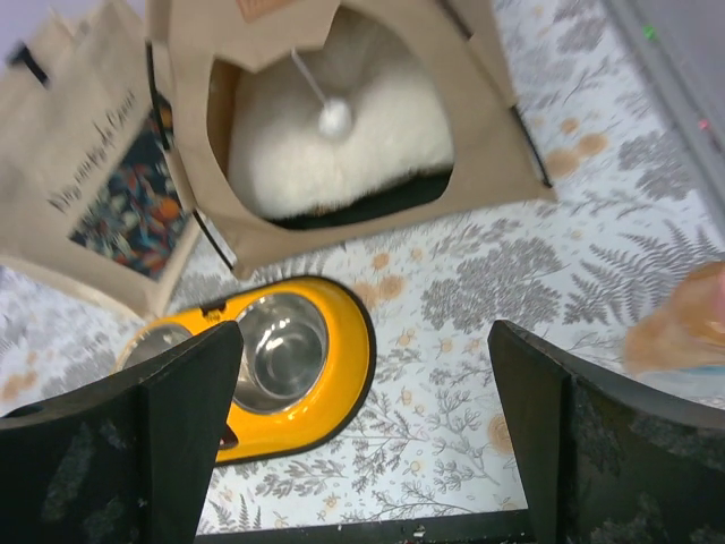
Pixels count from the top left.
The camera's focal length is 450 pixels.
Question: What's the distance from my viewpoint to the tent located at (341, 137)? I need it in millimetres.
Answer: It's roughly 500 mm from the lens.

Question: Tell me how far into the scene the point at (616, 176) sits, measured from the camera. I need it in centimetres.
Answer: Its depth is about 47.5 cm.

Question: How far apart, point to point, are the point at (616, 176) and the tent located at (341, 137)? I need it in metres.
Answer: Somewhere around 0.303 m.

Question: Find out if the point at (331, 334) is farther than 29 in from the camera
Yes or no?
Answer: no

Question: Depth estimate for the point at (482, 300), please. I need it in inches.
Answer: It's about 18.8 in away.

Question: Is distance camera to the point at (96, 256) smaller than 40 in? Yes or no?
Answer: yes

